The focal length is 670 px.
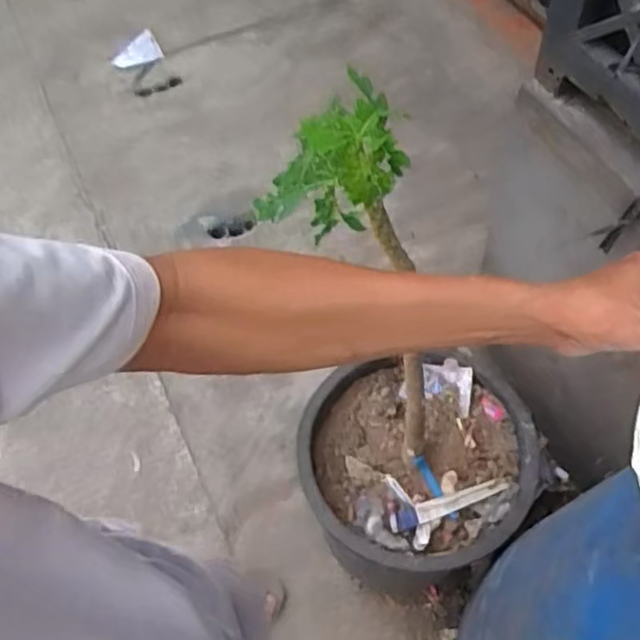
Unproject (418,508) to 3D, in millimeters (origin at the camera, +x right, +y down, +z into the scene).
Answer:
(183, 320, 1155)

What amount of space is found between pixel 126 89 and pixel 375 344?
1958mm

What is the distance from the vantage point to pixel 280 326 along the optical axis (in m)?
0.38

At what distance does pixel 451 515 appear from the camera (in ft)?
3.73

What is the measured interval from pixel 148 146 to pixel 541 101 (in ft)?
4.54

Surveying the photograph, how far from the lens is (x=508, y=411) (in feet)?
3.95

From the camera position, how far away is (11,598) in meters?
0.31

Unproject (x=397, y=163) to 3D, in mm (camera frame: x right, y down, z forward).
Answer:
(73, -138, 573)

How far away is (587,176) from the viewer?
883 millimetres

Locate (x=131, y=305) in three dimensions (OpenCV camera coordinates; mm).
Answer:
(-84, -8, 345)

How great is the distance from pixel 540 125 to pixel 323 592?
0.95m

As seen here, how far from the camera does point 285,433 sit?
154.7 centimetres

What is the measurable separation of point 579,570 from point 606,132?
22.91 inches

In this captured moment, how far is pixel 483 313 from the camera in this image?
1.253 feet

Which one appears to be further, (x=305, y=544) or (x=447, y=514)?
(x=305, y=544)

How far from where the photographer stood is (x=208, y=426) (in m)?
1.54

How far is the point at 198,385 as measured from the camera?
1.59 m

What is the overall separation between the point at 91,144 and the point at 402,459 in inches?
54.71

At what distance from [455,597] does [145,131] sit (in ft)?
4.96
